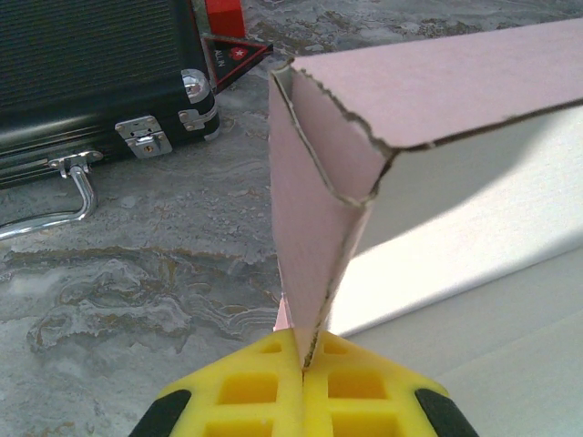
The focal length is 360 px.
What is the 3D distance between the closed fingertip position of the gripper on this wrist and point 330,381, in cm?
2.5

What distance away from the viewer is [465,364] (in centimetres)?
16.1

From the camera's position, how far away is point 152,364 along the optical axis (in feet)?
0.723

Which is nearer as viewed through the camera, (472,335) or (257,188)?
(472,335)

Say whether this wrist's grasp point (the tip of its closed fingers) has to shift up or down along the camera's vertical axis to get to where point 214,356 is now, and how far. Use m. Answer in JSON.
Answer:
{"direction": "down", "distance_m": 0.051}

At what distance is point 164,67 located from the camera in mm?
228

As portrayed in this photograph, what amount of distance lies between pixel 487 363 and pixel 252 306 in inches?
5.38

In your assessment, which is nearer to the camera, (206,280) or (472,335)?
(472,335)

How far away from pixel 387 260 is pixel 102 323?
197mm

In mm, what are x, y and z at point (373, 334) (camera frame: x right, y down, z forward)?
(36, 54, 165)

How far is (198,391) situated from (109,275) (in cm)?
21.1

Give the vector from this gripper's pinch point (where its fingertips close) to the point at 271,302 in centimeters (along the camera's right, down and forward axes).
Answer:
(-1.8, 2.0, 14.1)

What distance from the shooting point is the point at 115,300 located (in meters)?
0.236

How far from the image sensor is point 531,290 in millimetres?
180

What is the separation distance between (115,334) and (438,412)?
22.5cm

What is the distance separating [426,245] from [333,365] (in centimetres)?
7.2

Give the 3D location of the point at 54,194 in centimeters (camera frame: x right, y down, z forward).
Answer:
(-18.3, -1.9, 26.8)

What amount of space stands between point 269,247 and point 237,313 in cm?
4.9

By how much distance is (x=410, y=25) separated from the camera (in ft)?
1.089

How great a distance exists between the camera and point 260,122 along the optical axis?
291mm

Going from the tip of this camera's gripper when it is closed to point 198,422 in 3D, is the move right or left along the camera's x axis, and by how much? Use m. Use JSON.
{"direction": "left", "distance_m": 0.017}

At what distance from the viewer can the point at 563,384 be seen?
0.159 m

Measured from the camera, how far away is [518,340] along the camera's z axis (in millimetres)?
167

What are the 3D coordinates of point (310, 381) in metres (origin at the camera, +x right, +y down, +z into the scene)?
(0.003, 0.030, 0.066)

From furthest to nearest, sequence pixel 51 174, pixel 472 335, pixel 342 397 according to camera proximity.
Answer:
pixel 51 174 → pixel 472 335 → pixel 342 397

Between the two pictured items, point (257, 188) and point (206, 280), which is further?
point (257, 188)

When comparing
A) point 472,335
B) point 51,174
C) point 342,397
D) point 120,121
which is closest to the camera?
point 342,397
